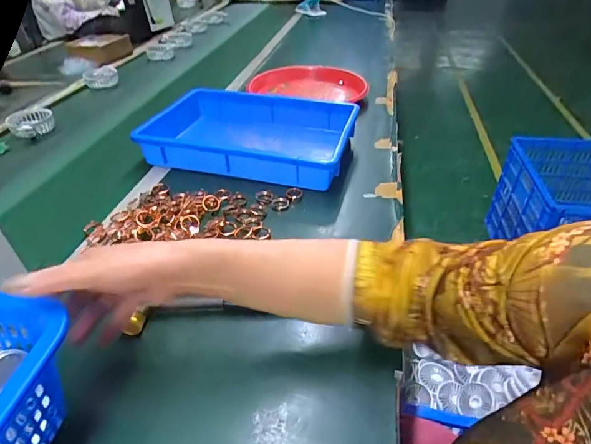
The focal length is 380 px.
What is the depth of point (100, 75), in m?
0.974
